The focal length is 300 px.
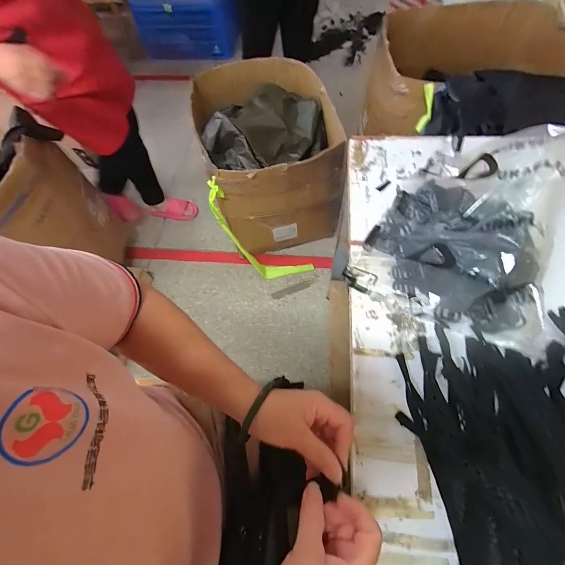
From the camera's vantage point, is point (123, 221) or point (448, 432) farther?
point (123, 221)

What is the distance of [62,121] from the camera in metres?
0.897

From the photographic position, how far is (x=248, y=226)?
1.149 metres

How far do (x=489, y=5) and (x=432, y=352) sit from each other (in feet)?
4.569

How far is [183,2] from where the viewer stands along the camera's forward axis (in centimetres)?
184.3

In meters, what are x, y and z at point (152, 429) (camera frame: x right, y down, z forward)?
(-0.112, 0.127, 0.257)

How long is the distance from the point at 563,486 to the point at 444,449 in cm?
11.5

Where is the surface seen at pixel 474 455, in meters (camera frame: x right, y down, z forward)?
(0.232, 0.208, 0.361)

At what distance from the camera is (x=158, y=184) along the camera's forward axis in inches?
65.67

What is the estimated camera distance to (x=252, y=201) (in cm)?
103.6

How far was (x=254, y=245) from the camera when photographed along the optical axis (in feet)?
4.159

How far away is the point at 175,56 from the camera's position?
216.4 centimetres

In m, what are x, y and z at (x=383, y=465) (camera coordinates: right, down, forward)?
(0.127, 0.232, 0.378)

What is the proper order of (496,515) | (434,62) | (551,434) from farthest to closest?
1. (434,62)
2. (551,434)
3. (496,515)

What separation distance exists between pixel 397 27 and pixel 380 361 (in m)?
1.382

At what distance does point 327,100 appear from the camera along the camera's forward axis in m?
1.074

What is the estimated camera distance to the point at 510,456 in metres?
0.352

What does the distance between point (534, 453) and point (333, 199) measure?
0.906 m

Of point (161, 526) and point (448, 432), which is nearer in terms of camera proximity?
point (161, 526)

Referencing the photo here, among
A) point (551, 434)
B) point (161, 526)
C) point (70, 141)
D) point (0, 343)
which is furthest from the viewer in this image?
point (70, 141)

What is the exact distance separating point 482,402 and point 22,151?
1.105 m

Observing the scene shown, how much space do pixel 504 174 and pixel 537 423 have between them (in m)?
0.343

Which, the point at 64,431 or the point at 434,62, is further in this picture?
the point at 434,62
